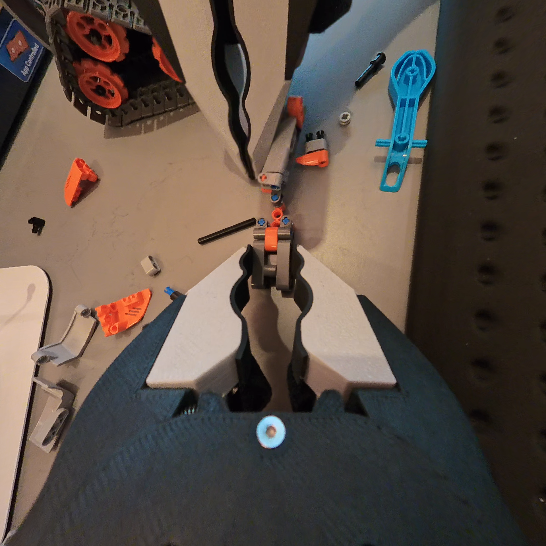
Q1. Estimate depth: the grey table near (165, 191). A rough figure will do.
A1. about 194 mm

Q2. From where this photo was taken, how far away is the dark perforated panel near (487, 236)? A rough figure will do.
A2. about 112 mm

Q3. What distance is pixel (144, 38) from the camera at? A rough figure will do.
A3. about 197 mm

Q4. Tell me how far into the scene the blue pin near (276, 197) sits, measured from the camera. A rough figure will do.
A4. about 153 mm

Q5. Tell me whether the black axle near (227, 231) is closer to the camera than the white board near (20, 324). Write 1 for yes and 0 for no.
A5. 1

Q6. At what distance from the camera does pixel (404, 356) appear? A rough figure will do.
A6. about 70 mm

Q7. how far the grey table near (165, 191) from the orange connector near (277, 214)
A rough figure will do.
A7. about 104 mm

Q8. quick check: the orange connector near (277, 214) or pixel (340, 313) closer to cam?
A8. pixel (340, 313)

